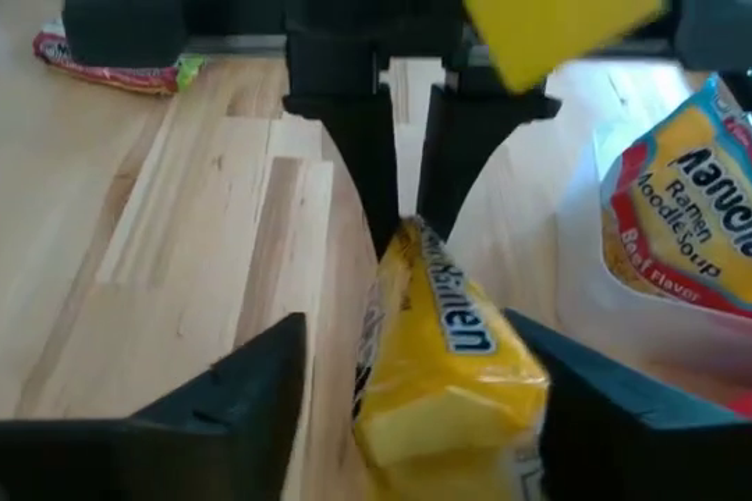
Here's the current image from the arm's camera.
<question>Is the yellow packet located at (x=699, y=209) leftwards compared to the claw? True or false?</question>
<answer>False.</answer>
